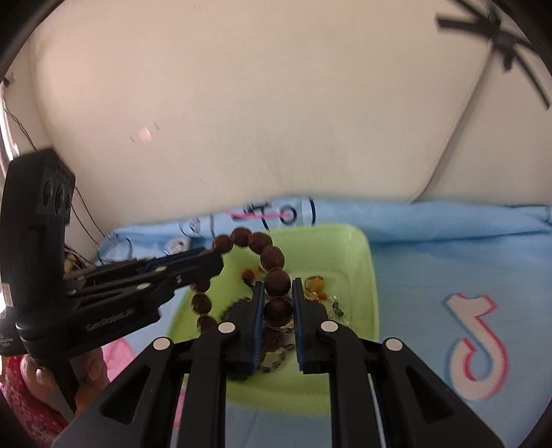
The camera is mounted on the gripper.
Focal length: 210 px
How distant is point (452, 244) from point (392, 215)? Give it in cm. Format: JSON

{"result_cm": 9.0}

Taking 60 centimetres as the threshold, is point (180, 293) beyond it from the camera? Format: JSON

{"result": false}

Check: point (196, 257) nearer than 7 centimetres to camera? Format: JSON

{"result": false}

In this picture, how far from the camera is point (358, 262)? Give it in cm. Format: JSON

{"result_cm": 19.1}

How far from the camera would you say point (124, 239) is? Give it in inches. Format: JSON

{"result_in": 19.7}

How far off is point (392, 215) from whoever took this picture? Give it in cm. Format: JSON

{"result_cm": 22.0}

